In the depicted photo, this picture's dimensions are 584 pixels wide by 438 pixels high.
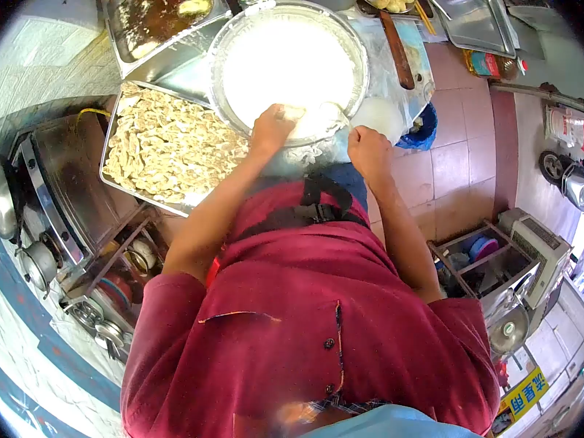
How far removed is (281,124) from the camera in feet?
1.465

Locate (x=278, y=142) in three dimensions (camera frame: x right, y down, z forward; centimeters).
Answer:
(-2.7, -15.6, 43.6)

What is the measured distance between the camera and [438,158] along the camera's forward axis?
4.437 ft

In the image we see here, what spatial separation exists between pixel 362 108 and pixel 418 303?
54.3 centimetres

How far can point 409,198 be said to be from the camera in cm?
148.4

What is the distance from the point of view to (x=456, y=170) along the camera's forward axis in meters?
1.403

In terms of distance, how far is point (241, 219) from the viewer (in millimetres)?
406

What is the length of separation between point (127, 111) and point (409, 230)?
30.99 inches

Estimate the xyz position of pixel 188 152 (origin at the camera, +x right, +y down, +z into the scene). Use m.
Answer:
(-0.291, -0.191, 0.568)

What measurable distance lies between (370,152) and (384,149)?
3.1cm

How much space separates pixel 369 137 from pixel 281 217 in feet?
0.725

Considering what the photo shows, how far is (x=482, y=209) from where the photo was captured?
1.580 meters

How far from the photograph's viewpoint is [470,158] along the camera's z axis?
1359mm

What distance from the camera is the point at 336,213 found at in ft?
1.189

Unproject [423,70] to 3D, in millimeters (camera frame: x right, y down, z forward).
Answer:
(421, -488, 512)

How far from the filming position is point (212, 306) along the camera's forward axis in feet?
0.736

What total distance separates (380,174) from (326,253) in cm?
19.7
